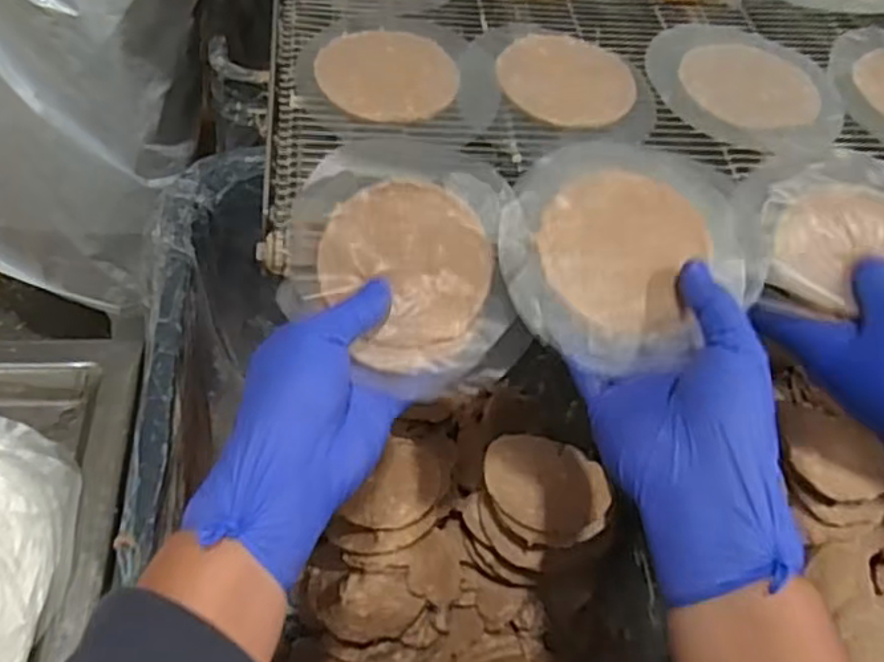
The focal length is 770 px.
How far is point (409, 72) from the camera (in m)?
0.47
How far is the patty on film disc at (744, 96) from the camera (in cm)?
49.8
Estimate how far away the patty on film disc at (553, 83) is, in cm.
48.2
